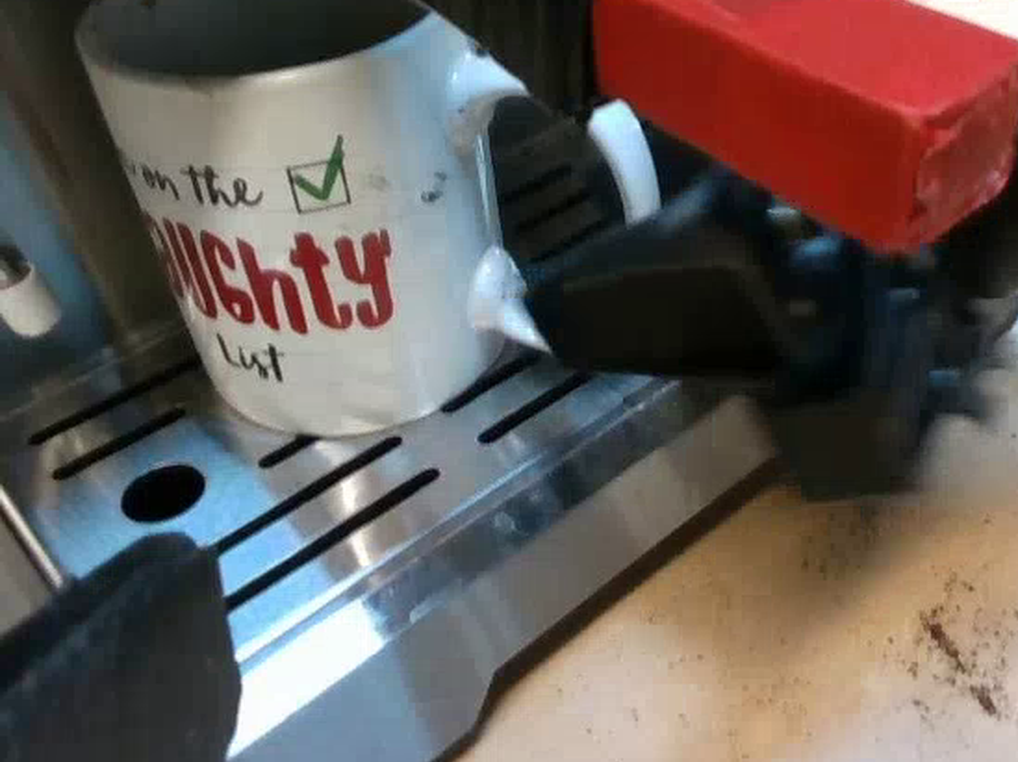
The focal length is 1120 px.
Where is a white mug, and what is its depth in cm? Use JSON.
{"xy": [299, 115], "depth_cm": 21.7}
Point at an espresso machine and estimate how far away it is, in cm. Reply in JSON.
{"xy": [343, 607], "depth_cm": 23.4}
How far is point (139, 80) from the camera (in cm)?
21.6
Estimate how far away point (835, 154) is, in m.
0.110
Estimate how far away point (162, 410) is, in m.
0.282
